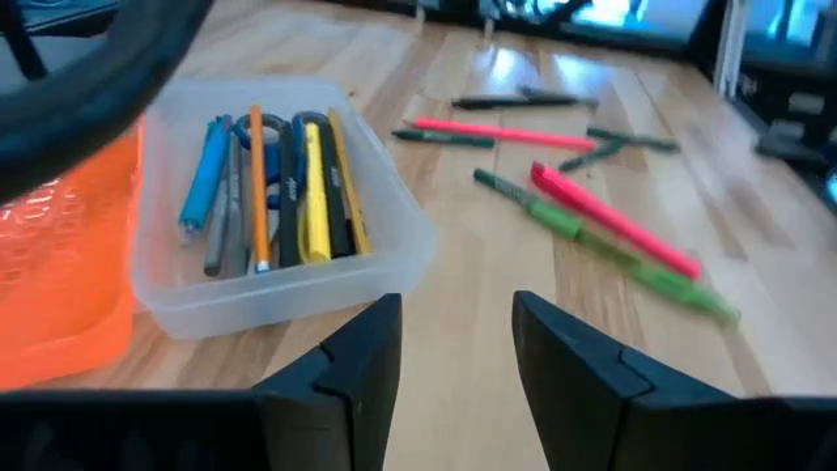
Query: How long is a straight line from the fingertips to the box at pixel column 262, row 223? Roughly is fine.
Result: 16 cm
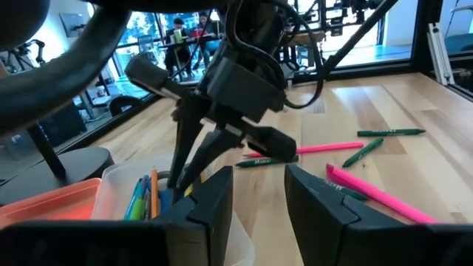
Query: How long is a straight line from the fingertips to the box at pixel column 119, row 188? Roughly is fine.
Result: 28 cm
